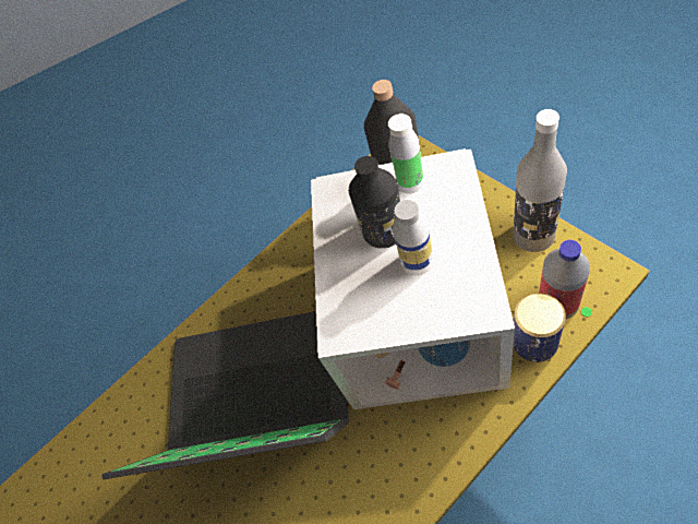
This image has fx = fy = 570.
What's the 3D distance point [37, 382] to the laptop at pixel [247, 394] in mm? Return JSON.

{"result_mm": 1463}

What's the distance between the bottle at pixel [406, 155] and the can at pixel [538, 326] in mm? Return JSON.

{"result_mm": 322}

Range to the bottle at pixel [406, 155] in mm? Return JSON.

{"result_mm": 791}

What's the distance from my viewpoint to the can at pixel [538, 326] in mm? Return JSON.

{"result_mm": 844}

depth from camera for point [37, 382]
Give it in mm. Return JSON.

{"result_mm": 2085}

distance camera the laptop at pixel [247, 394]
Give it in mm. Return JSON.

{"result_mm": 993}

